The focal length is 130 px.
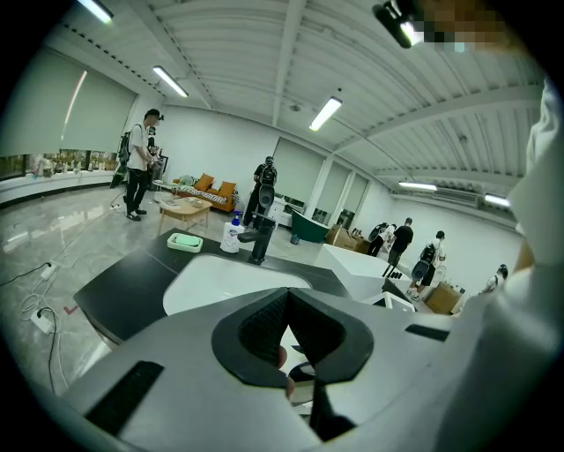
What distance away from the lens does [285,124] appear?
3092 mm

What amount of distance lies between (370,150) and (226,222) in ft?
12.878

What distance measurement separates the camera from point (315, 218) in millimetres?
4247

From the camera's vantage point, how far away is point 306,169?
379.5cm

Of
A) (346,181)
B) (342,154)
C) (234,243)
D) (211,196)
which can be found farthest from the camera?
(346,181)

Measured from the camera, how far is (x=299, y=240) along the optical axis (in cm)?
307.8

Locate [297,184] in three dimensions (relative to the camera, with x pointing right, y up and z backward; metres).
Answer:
(0.376, 1.191, -3.871)

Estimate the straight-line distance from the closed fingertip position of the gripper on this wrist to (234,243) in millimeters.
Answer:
423

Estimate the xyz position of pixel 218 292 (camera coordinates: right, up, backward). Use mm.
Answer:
(-183, -187, -321)

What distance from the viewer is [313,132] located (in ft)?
10.428

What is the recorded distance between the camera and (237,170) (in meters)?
3.433

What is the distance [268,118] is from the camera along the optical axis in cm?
299.2

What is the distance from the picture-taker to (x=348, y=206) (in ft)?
13.899

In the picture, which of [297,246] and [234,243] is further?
[297,246]

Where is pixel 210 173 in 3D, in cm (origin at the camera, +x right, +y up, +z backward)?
(-208.6, 143.5, -330.4)

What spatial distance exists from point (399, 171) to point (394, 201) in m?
1.669

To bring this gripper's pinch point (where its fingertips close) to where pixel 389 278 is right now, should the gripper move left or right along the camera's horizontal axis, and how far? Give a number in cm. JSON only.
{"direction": "right", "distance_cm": 126.5}

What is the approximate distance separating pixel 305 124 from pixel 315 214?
2597mm

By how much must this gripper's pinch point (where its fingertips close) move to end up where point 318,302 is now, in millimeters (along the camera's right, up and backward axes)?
(14, 2, 30)

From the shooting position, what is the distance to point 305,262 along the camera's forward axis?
231.2 centimetres

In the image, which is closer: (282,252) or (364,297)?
(364,297)

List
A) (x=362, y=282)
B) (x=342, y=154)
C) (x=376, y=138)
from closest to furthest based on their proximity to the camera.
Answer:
1. (x=362, y=282)
2. (x=376, y=138)
3. (x=342, y=154)

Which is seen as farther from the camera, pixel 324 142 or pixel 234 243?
pixel 324 142

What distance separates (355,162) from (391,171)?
111.9 centimetres

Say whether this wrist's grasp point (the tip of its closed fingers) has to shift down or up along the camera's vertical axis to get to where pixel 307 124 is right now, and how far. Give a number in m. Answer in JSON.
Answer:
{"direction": "up", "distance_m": 2.556}

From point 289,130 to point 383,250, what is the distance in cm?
463.5

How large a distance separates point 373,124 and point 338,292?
2.952m
